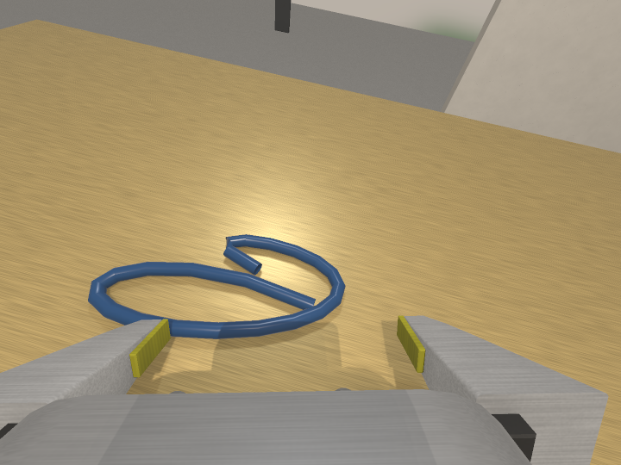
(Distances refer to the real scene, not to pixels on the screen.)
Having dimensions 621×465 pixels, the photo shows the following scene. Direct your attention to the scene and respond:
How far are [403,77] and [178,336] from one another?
2.879 metres

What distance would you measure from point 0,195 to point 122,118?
9.6 centimetres

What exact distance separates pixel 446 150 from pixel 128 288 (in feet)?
0.843

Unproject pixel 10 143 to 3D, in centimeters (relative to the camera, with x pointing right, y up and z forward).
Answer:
(-19.8, 5.9, 18.3)

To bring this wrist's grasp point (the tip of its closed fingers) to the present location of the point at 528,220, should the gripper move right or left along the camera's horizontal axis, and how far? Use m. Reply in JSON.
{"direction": "right", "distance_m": 0.167}

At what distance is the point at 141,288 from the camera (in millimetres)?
131

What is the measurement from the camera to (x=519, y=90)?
120.6cm

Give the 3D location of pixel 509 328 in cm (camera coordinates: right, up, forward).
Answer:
(10.2, -4.9, 14.2)

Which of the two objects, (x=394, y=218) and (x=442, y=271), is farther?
(x=394, y=218)

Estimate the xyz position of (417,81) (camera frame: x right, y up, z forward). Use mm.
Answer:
(942, 1338, 2449)

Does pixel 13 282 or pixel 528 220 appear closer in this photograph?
pixel 13 282

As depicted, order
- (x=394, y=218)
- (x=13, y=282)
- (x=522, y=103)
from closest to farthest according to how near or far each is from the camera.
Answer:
(x=13, y=282), (x=394, y=218), (x=522, y=103)

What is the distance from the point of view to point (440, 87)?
242.6cm

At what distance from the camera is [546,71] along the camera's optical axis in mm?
1137

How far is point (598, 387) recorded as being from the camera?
0.420 feet

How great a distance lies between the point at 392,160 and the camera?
22.6 centimetres

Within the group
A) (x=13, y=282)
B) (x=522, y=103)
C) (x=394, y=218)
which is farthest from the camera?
(x=522, y=103)

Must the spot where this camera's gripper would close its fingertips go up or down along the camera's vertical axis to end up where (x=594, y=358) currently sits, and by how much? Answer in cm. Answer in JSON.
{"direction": "down", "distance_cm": 2.4}

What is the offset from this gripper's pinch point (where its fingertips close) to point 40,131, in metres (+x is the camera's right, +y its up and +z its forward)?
(-0.179, 0.110, 0.082)

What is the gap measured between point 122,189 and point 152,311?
88 mm

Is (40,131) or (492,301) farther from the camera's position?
(40,131)

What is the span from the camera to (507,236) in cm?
18.5

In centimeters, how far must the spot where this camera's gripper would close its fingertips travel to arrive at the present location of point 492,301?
11.6

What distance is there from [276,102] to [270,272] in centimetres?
18.7

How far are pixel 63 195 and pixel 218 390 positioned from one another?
0.146 meters

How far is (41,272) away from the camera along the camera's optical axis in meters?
0.130

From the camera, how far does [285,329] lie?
4.82 inches
